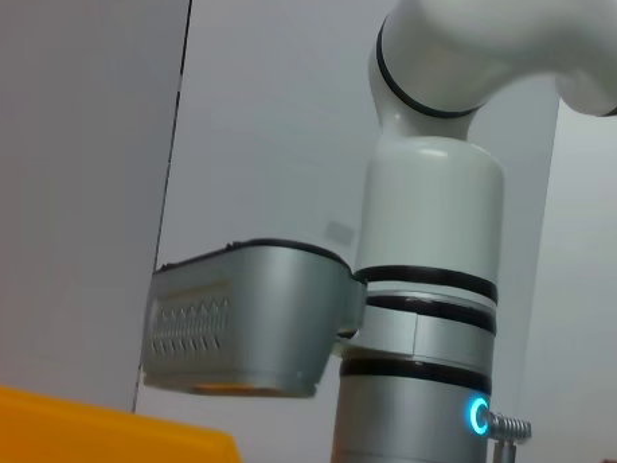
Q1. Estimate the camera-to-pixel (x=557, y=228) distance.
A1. Approximately 248.9 centimetres

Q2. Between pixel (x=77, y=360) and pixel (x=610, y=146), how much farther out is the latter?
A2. Approximately 167.8 centimetres

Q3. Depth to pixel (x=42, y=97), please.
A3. Approximately 69.2 centimetres

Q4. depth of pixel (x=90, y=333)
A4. Approximately 79.5 centimetres

